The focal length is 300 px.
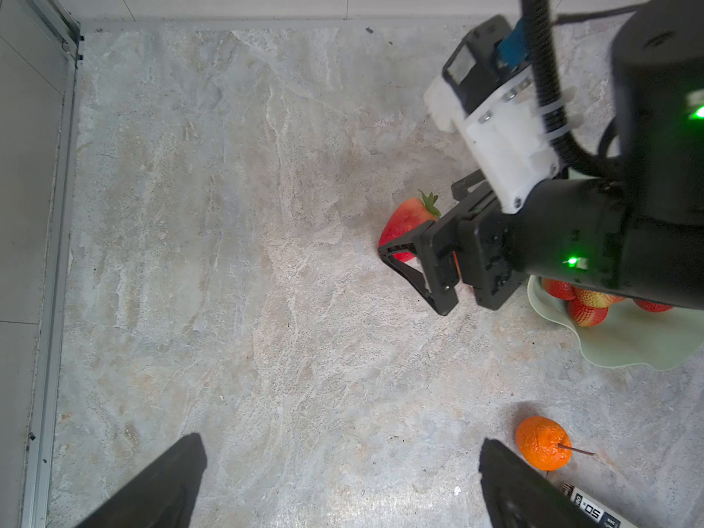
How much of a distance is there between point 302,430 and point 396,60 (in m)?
0.451

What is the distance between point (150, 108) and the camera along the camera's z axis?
0.364 metres

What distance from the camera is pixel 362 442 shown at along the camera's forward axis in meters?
0.311

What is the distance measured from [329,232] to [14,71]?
1.303 feet

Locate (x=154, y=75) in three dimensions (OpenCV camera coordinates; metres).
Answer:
(-0.249, -0.223, 0.373)

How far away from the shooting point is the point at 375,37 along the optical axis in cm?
41.3

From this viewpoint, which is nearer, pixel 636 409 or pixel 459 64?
pixel 459 64

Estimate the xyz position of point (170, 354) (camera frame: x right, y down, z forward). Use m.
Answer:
(-0.191, 0.090, 0.309)

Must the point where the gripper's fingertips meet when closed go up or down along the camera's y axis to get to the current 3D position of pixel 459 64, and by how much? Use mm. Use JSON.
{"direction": "up", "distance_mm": 157}

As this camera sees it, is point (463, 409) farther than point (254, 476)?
Yes

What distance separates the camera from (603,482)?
1.080ft

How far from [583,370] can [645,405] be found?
0.083 metres

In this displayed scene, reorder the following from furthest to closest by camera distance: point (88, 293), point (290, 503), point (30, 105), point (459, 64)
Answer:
point (30, 105) → point (88, 293) → point (290, 503) → point (459, 64)

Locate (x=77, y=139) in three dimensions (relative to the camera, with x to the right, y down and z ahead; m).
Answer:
(-0.328, -0.140, 0.351)

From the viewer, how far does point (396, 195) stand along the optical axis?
37.1 cm

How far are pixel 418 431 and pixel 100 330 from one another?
1.162 feet

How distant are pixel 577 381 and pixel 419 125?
0.350m

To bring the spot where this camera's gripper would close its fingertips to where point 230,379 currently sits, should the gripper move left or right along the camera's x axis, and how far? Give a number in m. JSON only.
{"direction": "left", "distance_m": 0.127}

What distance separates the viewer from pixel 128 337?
1.014ft

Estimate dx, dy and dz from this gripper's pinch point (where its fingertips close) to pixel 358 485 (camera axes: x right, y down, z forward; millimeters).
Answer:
(8, 163, 208)

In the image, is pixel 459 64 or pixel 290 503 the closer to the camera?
pixel 459 64

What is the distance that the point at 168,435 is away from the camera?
0.965 feet

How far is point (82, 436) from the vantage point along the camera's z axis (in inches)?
11.35

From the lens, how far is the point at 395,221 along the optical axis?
1.153ft

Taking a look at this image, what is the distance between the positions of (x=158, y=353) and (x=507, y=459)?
1.107ft

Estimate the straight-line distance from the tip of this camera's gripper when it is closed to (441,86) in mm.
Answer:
183

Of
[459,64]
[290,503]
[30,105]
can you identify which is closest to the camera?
[459,64]
